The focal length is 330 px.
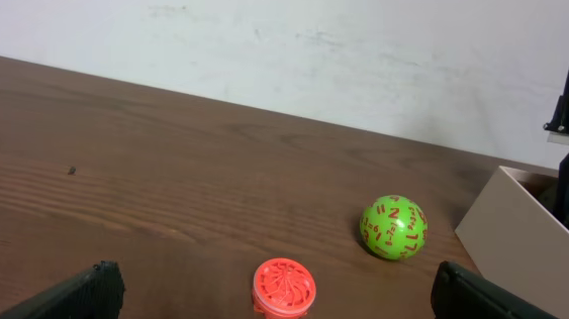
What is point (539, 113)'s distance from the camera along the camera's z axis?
2.024ft

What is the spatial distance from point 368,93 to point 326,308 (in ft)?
1.333

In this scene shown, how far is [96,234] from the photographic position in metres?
0.290

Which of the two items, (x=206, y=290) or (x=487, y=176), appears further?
(x=487, y=176)

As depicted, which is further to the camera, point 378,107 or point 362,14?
point 378,107

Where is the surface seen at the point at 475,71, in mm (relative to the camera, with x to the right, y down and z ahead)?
(326, -151, 570)

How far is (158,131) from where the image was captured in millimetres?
463

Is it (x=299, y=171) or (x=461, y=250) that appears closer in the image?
(x=461, y=250)

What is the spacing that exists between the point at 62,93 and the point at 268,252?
1.366ft

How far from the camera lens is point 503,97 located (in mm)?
599

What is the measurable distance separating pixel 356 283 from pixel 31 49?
61.7 centimetres

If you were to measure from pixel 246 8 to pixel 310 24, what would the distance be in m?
0.104

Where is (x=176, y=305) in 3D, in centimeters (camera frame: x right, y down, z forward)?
(-8.5, 11.5, 25.3)

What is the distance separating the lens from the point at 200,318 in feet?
0.814

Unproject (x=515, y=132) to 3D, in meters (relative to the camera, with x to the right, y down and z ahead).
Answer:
(0.442, -0.051, 0.639)

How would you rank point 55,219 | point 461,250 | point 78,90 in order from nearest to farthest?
point 55,219, point 461,250, point 78,90

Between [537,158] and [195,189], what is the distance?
68.3cm

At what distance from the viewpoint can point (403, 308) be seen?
304 mm

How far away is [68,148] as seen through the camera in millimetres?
383

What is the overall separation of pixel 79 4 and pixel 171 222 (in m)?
0.405

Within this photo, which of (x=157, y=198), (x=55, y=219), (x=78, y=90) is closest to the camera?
(x=55, y=219)

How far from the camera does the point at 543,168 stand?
67.8 cm

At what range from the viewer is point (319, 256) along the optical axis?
33.3 cm
